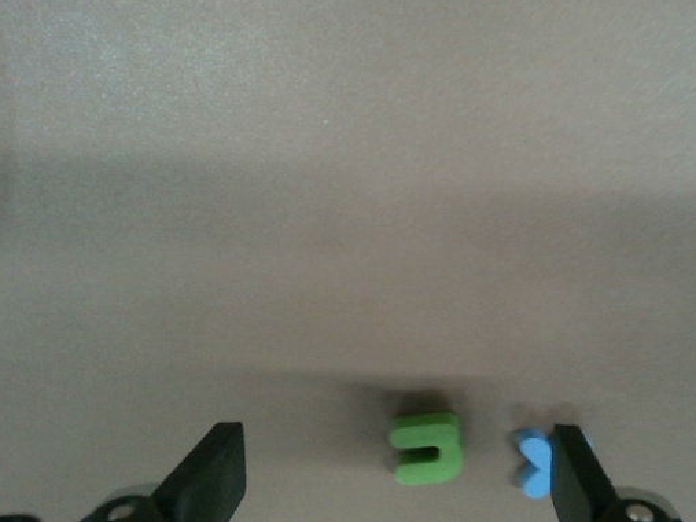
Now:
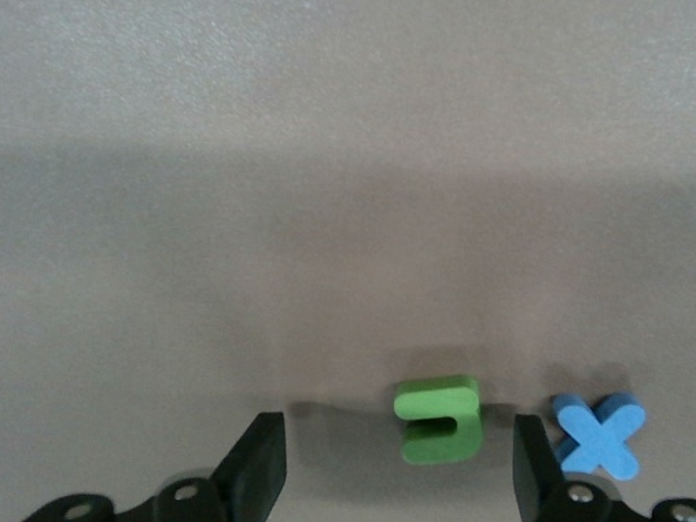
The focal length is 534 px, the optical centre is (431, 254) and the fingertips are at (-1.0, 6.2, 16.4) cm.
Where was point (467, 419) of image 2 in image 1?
[448, 448]
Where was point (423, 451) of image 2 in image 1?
[412, 474]
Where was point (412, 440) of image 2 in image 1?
[403, 464]
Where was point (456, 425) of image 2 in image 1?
[439, 453]
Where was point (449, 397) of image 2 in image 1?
[435, 431]
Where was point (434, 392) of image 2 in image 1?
[423, 427]
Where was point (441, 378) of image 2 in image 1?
[428, 413]
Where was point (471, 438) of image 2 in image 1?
[451, 464]
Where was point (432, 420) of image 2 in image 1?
[420, 449]
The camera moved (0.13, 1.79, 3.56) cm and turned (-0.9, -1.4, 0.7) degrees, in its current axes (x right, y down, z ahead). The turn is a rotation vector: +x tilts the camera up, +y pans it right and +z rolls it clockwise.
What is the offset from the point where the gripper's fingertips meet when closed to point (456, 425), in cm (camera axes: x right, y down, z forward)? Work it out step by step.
Same point in image 1: (439, 453)
Lens distortion: small
Corrected for the turn = (439, 453) rotated by (0.9, 1.4, -0.7) degrees = (454, 443)
Shift in y = 443 - 425 = 18 px
Pixels from centre = 443 - 254 = 189 px
Depth = (focal length · move down - pixels from centre · move ahead) / shift = (534 · 1.79 - 189 · 3.56) / 18 = (955.86 - 672.84) / 18 = 283.02 / 18 = 15.7 cm
Right of the camera = (x - centre x) · depth / focal length = (456 - 431) · 15.7 / 534 = 0.7 cm
Down from the camera = (y - centre y) · depth / focal length = (425 - 254) · 15.7 / 534 = 5.0 cm
Offset = (right, down, depth) - fingertips = (0.7, 5.0, 15.7) - (-1.0, 6.2, 16.4) = (1.7, -1.2, -0.7) cm
Would closing now pinch that exact spot? maybe
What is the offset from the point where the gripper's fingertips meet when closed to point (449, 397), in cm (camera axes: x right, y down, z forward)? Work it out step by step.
Same point in image 1: (435, 431)
Lens distortion: small
Corrected for the turn = (435, 431) rotated by (0.9, 1.4, -0.7) degrees = (450, 422)
Shift in y = 422 - 397 = 25 px
Pixels from centre = 422 - 254 = 168 px
Depth = (focal length · move down - pixels from centre · move ahead) / shift = (534 · 1.79 - 168 · 3.56) / 25 = (955.86 - 598.08) / 25 = 357.78 / 25 = 14.3 cm
Right of the camera = (x - centre x) · depth / focal length = (449 - 431) · 14.3 / 534 = 0.5 cm
Down from the camera = (y - centre y) · depth / focal length = (397 - 254) · 14.3 / 534 = 3.8 cm
Offset = (right, down, depth) - fingertips = (0.5, 3.8, 14.3) - (-1.0, 6.2, 16.4) = (1.5, -2.4, -2.1) cm
Would closing now pinch that exact spot? no
